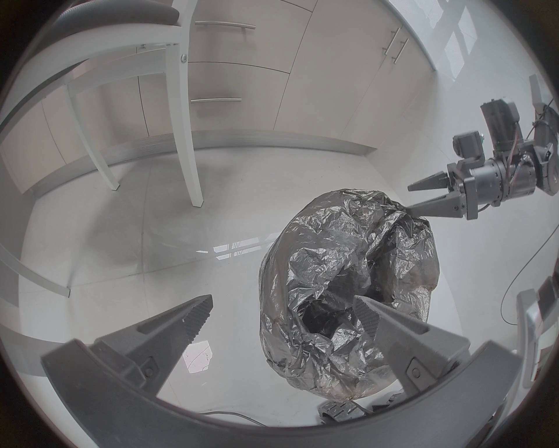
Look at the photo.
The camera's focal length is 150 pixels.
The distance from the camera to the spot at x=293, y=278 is 10.6 cm.
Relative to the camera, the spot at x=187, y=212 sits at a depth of 38.8 cm.
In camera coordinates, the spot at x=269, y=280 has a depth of 12.0 cm.
